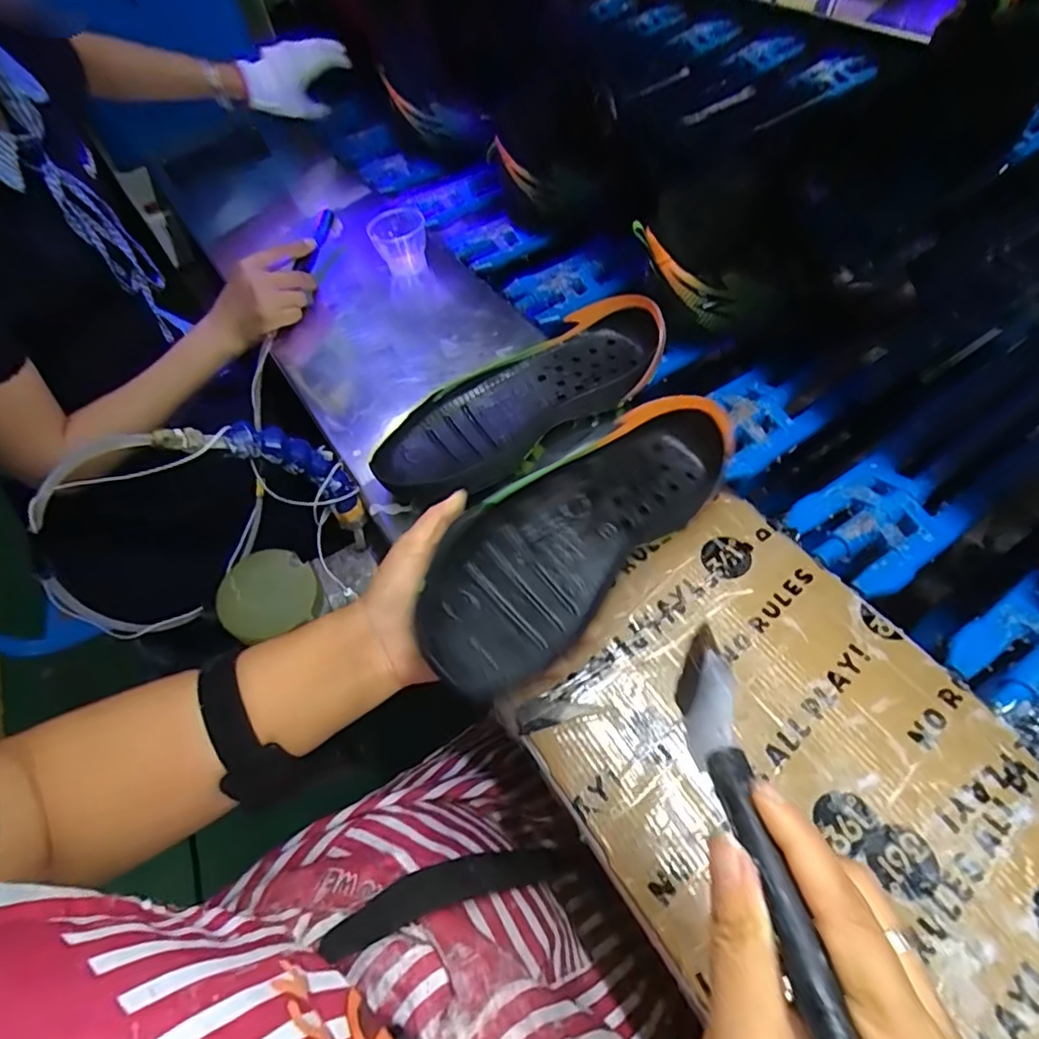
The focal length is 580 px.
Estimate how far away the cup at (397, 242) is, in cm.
65.7
